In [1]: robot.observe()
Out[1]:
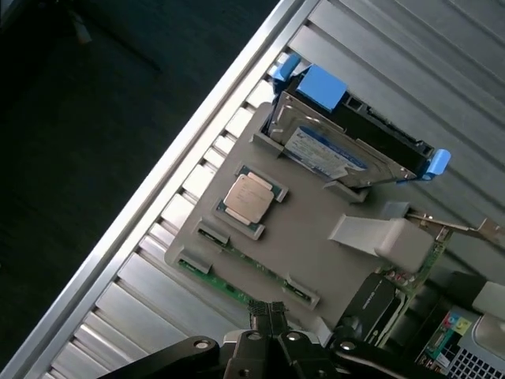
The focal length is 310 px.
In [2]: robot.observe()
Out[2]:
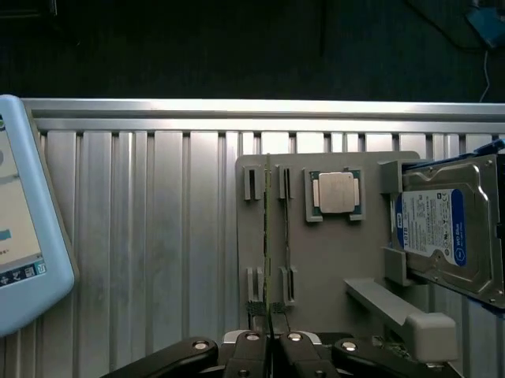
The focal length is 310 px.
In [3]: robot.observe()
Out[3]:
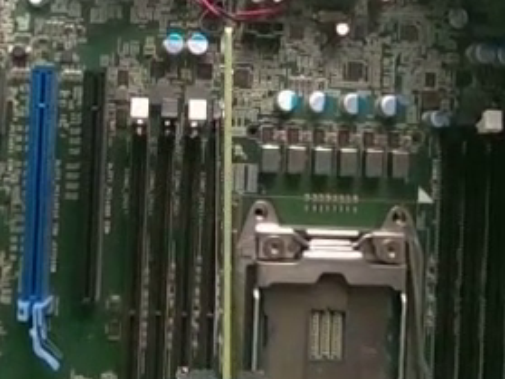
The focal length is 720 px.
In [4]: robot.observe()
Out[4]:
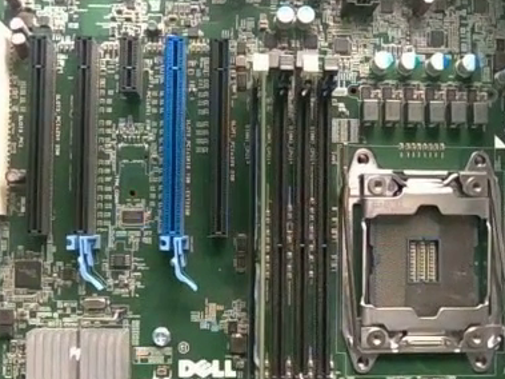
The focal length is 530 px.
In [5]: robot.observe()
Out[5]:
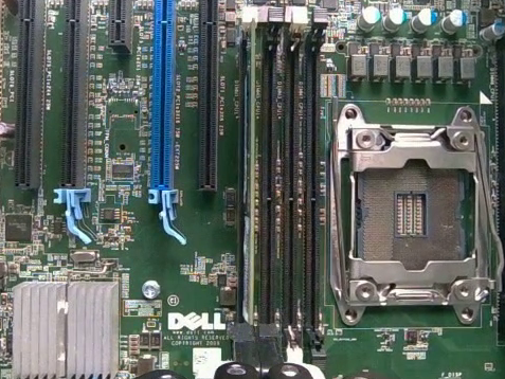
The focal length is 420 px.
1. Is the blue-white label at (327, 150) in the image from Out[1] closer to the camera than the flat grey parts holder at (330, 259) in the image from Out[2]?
yes
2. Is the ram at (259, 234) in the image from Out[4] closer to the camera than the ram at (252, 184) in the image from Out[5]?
no
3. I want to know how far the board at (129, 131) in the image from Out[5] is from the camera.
193 mm
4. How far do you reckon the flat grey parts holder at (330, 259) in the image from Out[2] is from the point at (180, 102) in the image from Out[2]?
241 mm
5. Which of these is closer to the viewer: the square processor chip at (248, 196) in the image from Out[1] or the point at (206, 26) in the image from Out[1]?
the square processor chip at (248, 196) in the image from Out[1]
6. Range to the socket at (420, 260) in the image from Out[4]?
246 mm
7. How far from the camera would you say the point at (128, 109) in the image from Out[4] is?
247 mm
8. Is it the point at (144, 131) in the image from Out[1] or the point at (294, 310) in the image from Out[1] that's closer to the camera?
the point at (294, 310) in the image from Out[1]
